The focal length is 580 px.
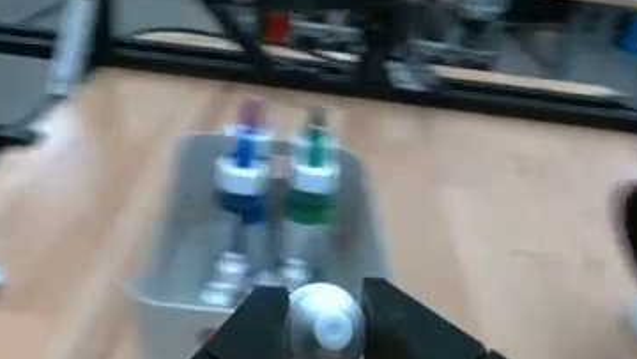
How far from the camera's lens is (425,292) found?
1.403 feet

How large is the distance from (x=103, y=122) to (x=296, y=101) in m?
0.235

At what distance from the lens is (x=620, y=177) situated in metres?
0.644

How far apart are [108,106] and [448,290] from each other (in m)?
0.420

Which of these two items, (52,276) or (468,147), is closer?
(52,276)

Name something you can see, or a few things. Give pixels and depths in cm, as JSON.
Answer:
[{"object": "small white bottle", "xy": [317, 329], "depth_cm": 9.5}]

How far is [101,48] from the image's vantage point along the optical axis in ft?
2.375

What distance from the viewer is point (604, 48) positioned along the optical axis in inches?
143.62

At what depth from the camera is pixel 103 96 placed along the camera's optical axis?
0.658 meters

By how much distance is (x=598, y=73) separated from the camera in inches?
133.27

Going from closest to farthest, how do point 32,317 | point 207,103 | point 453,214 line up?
point 32,317, point 453,214, point 207,103

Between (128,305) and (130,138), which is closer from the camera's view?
(128,305)

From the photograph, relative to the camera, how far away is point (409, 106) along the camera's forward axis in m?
0.742

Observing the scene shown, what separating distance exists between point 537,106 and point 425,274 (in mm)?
404

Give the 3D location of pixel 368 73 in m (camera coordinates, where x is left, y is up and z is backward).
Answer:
(-0.063, 0.135, -0.750)

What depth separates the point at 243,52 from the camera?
0.741 m

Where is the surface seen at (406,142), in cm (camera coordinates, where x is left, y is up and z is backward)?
(-9.6, 4.1, -65.2)

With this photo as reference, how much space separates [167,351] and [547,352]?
0.256m
